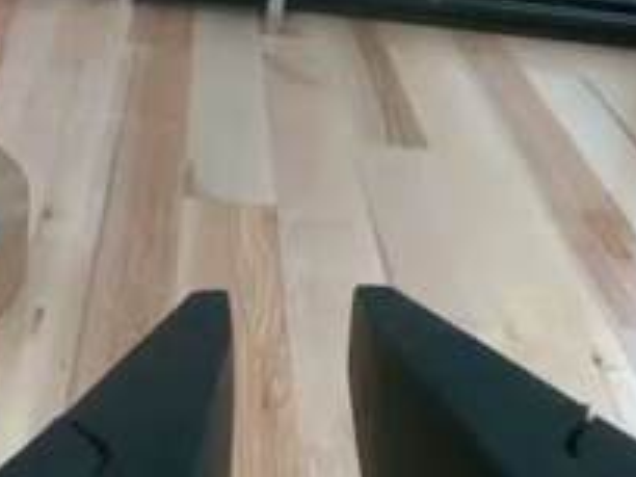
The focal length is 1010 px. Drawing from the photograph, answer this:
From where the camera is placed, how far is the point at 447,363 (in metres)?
0.088

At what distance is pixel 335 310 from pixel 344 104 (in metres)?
0.216

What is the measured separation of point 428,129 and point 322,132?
0.213ft

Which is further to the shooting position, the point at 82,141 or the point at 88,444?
the point at 82,141

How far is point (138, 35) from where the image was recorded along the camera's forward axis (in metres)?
0.651

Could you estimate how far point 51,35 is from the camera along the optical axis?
0.627 metres

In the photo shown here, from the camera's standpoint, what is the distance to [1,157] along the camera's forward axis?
0.409 meters

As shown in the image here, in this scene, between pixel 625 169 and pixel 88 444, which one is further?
pixel 625 169

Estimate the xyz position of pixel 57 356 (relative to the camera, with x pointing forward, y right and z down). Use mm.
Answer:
(359, -94, 42)

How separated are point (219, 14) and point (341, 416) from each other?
42.7 centimetres

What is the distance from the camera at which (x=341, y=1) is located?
75.1 cm

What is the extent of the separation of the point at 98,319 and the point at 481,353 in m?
0.308

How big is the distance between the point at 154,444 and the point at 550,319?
38.1 centimetres

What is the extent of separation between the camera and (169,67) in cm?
61.5

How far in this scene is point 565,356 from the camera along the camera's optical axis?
415 mm

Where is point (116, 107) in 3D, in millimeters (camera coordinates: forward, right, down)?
(547, -112, -72)

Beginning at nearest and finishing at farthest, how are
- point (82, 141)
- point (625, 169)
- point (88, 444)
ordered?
point (88, 444), point (82, 141), point (625, 169)

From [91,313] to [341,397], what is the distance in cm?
9.9

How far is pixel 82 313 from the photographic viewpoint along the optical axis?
15.09 inches

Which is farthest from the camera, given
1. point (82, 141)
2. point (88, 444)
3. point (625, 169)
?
point (625, 169)

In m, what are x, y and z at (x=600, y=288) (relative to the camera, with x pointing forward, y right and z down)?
(0.463, 0.122, 0.021)

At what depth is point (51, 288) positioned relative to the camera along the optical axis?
394mm
